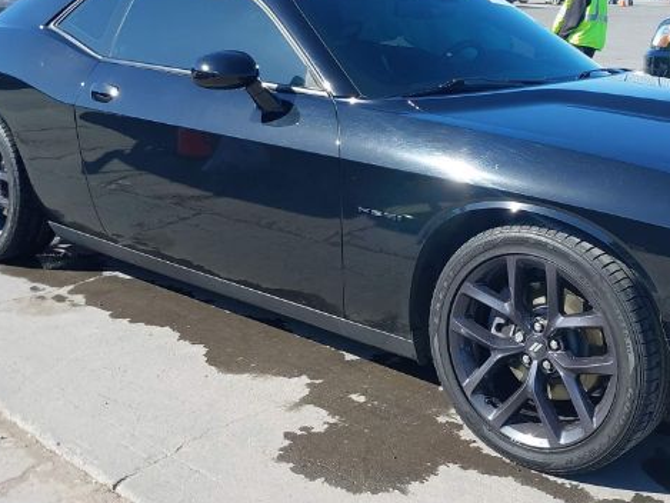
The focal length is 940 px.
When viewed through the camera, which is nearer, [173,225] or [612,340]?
[612,340]

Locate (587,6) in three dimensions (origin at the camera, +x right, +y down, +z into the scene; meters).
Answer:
(1.79, -1.73, 6.43)

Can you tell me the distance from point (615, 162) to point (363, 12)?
1356mm

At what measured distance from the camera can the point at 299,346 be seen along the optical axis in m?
3.81

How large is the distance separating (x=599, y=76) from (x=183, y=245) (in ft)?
5.99

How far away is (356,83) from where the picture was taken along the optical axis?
3243 millimetres

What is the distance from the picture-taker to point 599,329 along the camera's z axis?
8.83ft

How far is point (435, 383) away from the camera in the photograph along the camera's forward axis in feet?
11.4

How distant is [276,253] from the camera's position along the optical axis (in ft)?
11.2

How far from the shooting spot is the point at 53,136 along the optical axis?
4.20 m

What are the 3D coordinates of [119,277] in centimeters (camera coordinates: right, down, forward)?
(-101, 12, 460)

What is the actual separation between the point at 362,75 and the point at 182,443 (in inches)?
53.5

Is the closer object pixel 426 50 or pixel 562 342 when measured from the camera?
pixel 562 342

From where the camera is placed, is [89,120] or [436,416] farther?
[89,120]

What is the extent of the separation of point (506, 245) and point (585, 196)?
28cm

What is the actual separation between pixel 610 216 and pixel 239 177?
142 centimetres

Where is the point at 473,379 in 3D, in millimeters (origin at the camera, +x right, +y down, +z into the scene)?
(430, 395, 2923)

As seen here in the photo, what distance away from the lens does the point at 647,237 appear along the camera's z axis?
2479 millimetres

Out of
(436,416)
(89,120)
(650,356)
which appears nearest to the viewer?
(650,356)

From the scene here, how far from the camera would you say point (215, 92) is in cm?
354

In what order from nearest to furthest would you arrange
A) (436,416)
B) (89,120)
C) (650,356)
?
(650,356) → (436,416) → (89,120)

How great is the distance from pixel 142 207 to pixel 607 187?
200 centimetres

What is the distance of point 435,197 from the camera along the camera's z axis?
290cm
